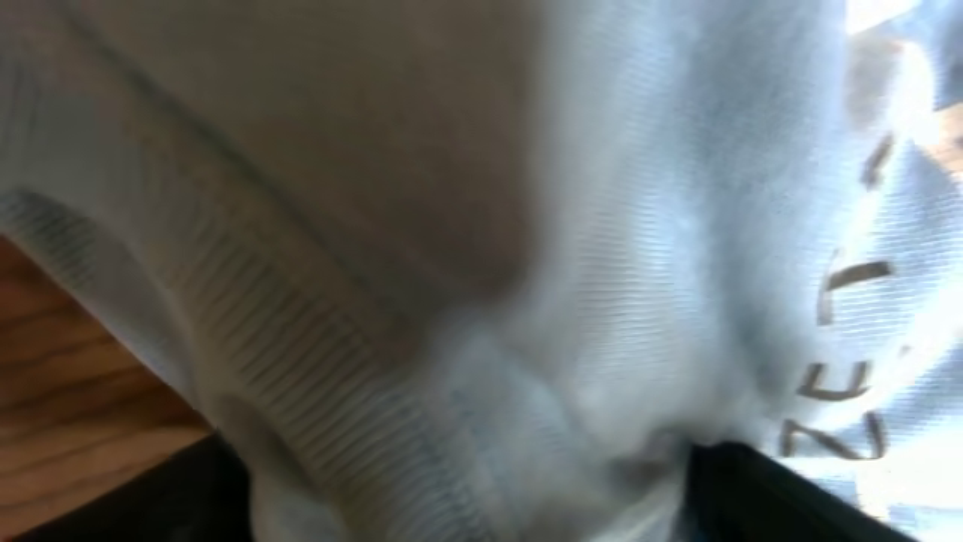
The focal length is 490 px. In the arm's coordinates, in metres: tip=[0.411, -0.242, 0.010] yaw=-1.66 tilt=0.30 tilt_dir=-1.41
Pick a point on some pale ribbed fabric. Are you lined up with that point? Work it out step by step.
Pale ribbed fabric: at (506, 243)
Spot straight below the gripper: (478, 445)
Gap right in the image ≈ 0.007 m
Gap up in the image ≈ 0.039 m
Image right, in the arm's axes = (cos(yaw), sin(yaw)) = (cos(-1.66), sin(-1.66)) = (-0.089, -0.996)
Image up, in the arm's axes = (-sin(yaw), cos(yaw)) = (0.996, -0.089)
Move = gap right × image right + gap up × image up = 0.007 × (-0.089, -0.996) + 0.039 × (0.996, -0.089) = (0.038, -0.010) m
Goal = tip + move = (0.411, -0.242) + (0.038, -0.010) = (0.449, -0.252) m
Length of the move = √(0.038² + (-0.010)²) = 0.039 m
Lined up (within 0.02 m)? 0.039 ≥ 0.02, so no
